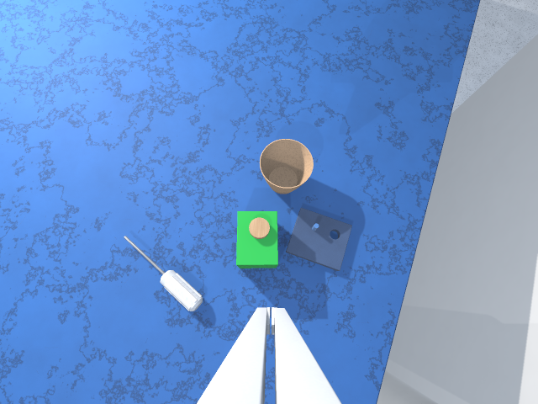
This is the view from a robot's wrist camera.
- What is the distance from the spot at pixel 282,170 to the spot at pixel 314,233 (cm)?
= 10.3
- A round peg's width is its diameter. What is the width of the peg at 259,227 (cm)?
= 2.4
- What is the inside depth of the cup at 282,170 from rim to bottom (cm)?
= 5.7
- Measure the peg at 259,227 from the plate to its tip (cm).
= 0.8
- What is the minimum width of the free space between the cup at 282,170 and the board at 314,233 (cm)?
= 2.5
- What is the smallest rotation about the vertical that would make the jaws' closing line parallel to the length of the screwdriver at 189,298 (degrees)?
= 39
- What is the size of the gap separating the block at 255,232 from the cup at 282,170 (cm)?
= 2.9
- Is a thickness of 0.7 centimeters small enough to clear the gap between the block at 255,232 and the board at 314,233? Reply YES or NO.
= YES.
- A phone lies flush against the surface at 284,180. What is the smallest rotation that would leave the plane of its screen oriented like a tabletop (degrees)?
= 0
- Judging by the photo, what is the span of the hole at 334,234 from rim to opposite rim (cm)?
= 1.4
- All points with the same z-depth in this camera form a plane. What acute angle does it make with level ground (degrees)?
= 17
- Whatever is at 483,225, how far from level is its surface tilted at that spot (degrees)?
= 90
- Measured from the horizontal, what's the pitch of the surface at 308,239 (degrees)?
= 0
